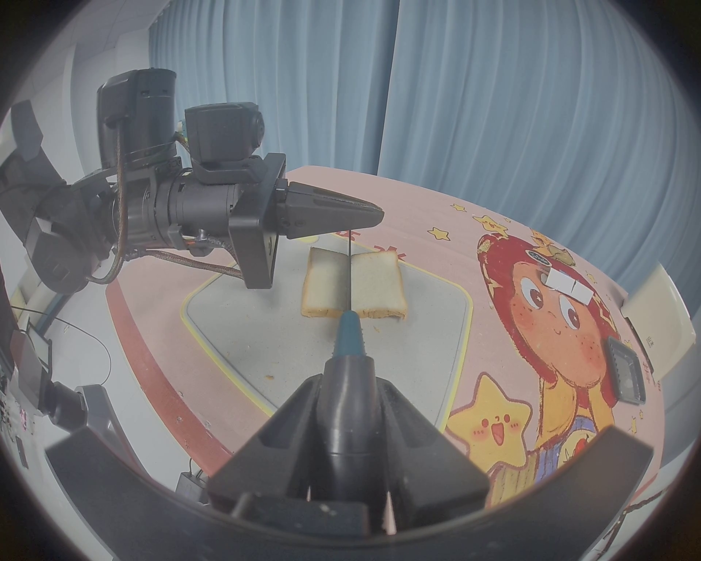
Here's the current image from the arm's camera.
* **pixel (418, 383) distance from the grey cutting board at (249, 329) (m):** 0.15
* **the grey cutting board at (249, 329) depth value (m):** 0.15
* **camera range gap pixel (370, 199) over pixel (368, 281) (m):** 0.18
